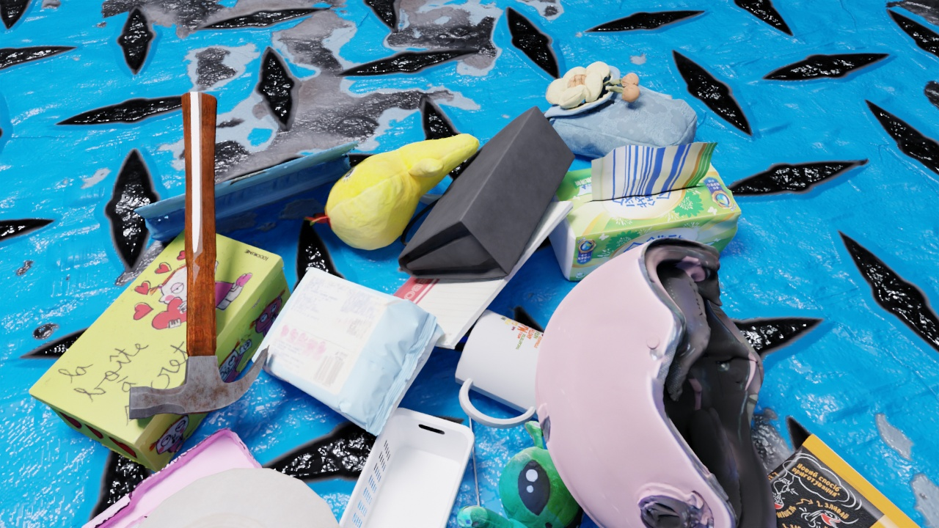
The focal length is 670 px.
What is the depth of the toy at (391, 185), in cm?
75.5
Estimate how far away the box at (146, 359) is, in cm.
65.1
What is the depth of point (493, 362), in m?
0.582
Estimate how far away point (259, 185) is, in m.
0.724
